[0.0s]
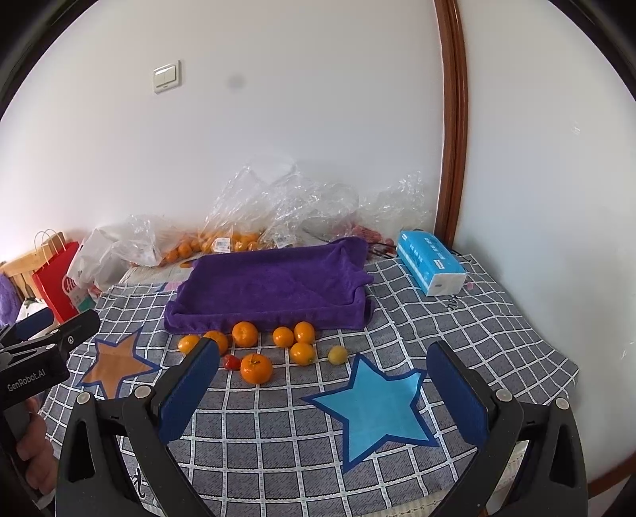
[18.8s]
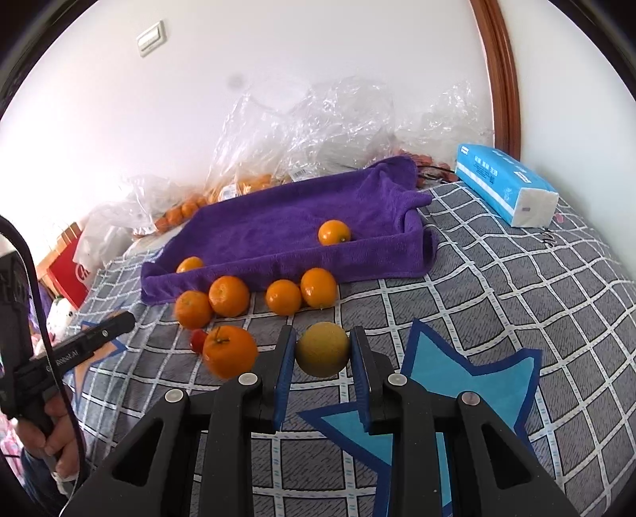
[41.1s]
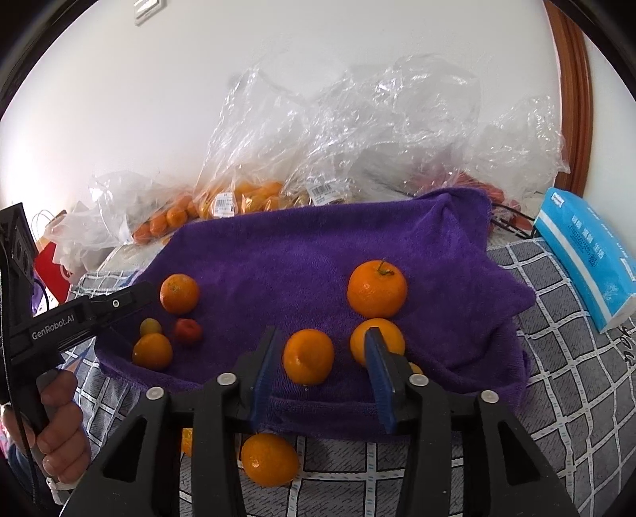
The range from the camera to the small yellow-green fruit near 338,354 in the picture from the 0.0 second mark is thirty-two centimetres.
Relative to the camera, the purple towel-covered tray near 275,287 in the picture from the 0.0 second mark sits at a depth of forty-seven centimetres.
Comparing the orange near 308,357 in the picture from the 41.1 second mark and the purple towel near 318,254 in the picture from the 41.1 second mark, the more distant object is the purple towel.
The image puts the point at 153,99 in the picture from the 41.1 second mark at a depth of thirty-one centimetres.
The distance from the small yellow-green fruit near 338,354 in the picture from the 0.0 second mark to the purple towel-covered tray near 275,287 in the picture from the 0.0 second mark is twenty-one centimetres.
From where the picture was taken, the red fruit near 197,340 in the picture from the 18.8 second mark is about nineteen centimetres away.
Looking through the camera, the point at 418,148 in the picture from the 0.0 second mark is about sixty centimetres away.
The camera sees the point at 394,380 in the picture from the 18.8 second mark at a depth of seven centimetres.
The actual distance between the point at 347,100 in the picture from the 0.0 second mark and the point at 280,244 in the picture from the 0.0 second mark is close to forty-one centimetres.
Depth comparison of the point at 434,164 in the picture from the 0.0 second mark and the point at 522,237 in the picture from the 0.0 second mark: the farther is the point at 434,164 in the picture from the 0.0 second mark.
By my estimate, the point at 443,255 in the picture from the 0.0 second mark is forty-four centimetres from the camera.
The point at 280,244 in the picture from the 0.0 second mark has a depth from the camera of fifty-seven centimetres.
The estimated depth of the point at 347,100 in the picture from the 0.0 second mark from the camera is fifty-two centimetres.
